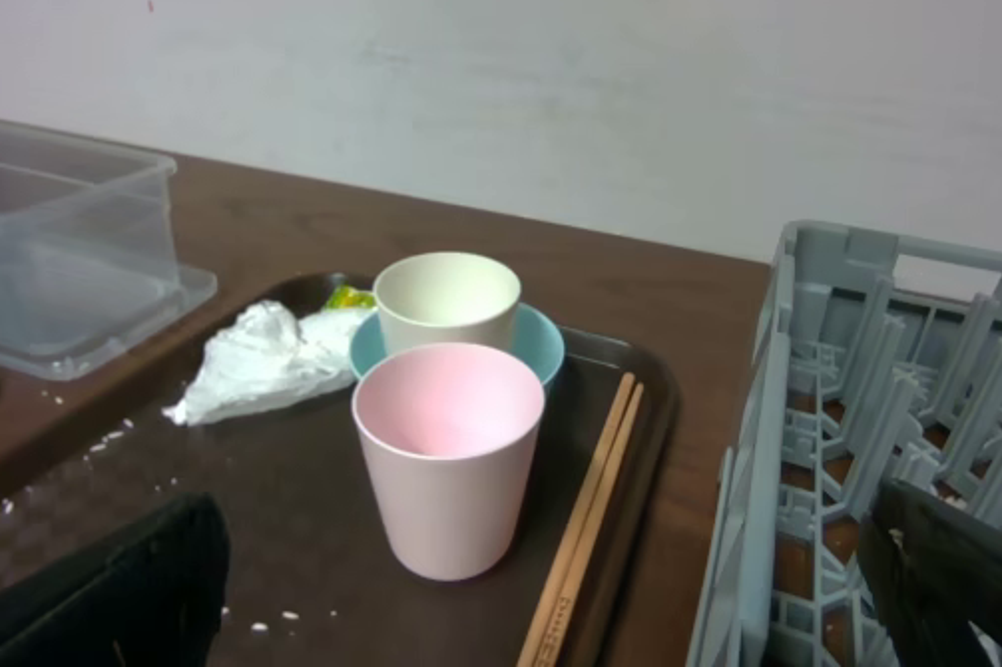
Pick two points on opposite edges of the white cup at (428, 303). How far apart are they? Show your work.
Physical size ≈ 7.1 cm
Opposite edges: (377, 306), (519, 298)
Size in pixels = sqrt((519 - 377)^2 + (306 - 298)^2) = 142 px
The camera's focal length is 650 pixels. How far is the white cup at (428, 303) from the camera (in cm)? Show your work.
Distance from the camera = focal length * physical size / size in pixels = 650 * 7.1 / 142 = 32.5 cm
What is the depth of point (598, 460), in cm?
34.7
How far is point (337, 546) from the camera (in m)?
0.295
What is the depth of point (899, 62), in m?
0.496
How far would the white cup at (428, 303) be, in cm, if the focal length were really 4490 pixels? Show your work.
Distance from the camera = focal length * physical size / size in pixels = 4490 * 7.1 / 142 = 224.5 cm
